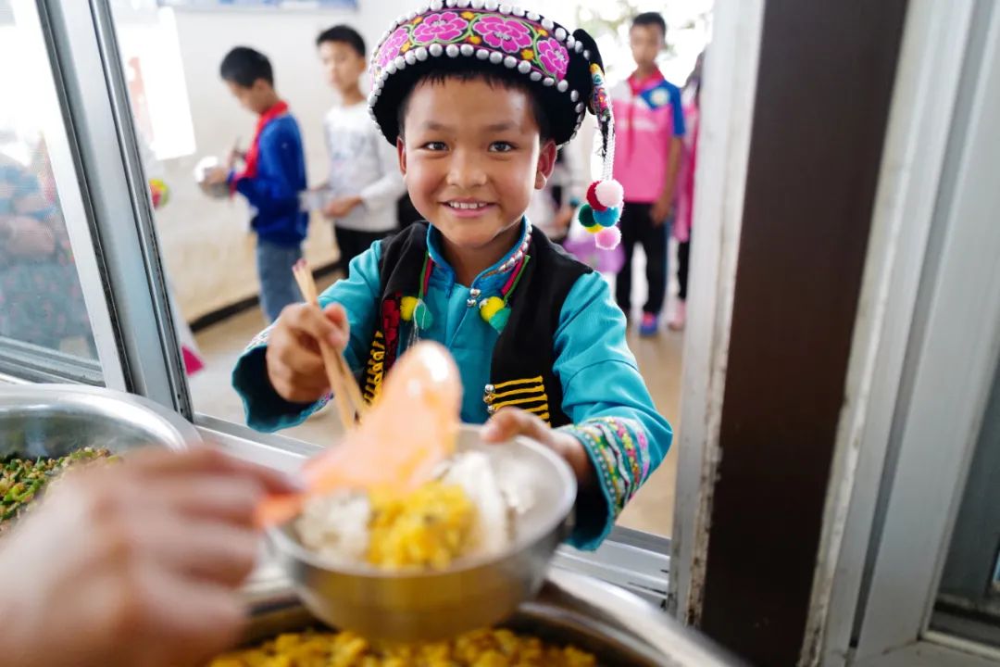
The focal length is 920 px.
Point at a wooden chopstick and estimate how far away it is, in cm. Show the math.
Position in the image: (332, 357)
Edge pixels: (298, 261), (354, 421)
Size in pixels = √((354 - 298)² + (421 - 261)²) = 170 px
True size ≈ 12.7 cm
Distance from the camera = focal length · true size / size in pixels = 920 · 12.7 / 170 = 68.7 cm
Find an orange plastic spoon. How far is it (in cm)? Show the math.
Position in the image: (389, 436)
Edge pixels: (263, 526), (459, 376)
Size in pixels = √((459 - 263)² + (526 - 376)²) = 247 px
True size ≈ 14.2 cm
Distance from the camera = focal length · true size / size in pixels = 920 · 14.2 / 247 = 52.9 cm
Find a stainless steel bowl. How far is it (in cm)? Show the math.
Position in the image: (458, 583)
Edge pixels: (317, 616), (575, 499)
Size in pixels = √((575 - 317)² + (616 - 499)²) = 283 px
True size ≈ 16.1 cm
Distance from the camera = focal length · true size / size in pixels = 920 · 16.1 / 283 = 52.3 cm
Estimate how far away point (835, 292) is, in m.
0.703
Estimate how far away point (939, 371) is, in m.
0.706
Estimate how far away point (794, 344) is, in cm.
73.0
